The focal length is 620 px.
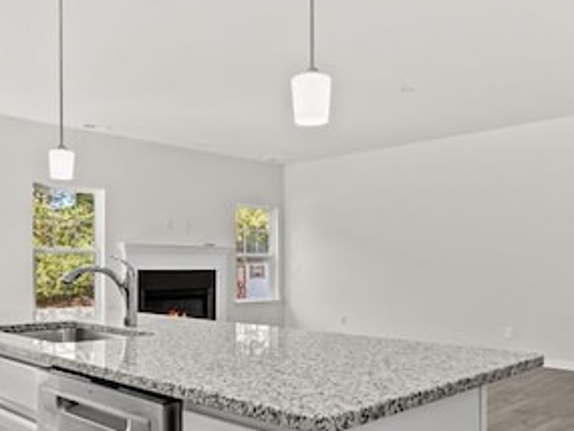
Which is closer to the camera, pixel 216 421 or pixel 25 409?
pixel 216 421

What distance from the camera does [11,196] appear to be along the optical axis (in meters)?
6.17

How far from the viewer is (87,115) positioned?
20.6ft

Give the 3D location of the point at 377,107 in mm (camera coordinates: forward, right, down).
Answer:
(6014, 854, -997)

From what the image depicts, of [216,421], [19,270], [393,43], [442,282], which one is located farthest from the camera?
[442,282]

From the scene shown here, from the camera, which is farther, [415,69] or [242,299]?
[242,299]

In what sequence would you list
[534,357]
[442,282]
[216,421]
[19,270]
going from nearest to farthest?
[216,421] → [534,357] → [19,270] → [442,282]

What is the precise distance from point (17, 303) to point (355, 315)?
4202mm

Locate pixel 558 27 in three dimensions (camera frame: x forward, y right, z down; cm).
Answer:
(404, 169, -115)

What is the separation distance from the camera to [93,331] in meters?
2.34

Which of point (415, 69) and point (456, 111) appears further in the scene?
point (456, 111)

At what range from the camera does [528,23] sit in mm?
3970

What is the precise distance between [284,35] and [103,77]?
1691mm

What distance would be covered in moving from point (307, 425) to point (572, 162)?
20.3ft

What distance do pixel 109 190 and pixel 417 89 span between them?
3630 millimetres

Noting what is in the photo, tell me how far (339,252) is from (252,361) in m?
6.99

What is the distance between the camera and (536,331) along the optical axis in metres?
6.49

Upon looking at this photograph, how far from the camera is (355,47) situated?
436 cm

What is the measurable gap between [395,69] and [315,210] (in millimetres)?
4059

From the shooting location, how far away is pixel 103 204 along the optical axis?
23.0 ft

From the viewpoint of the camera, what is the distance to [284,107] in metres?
5.99

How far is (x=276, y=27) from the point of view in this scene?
4030 millimetres

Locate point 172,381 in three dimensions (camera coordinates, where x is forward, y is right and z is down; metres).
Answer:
(1.19, -0.23, 0.33)
